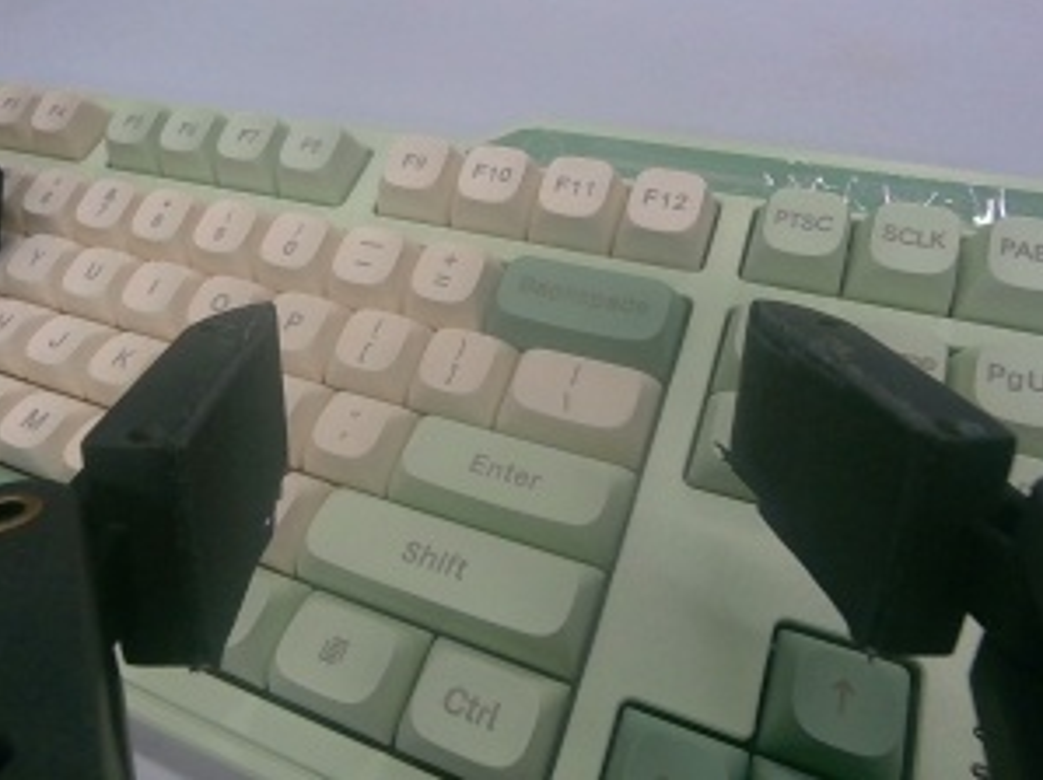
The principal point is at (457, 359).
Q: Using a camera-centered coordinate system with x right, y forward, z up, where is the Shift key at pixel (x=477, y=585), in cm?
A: (0.3, 12.1, -3.6)
